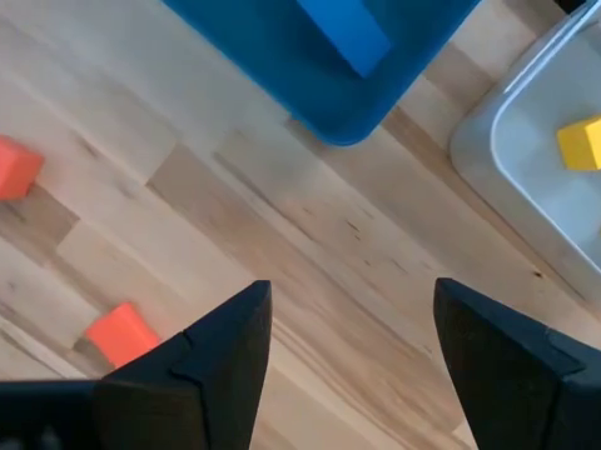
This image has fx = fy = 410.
### At what distance from the camera does point (x=29, y=403) appear? A rough figure will do.
4 cm.

### Compute the depth of point (x=391, y=68) in camera coordinates. A rough figure will do.
27 cm.

### Any idea how far point (x=142, y=29) is from point (x=97, y=81)? A rough figure will do.
5 cm.

### What distance separates point (x=579, y=355) from the camera? A rough figure will do.
6 cm.

### At what distance from the camera does point (x=97, y=81) appear? A rough figure will do.
27 cm.

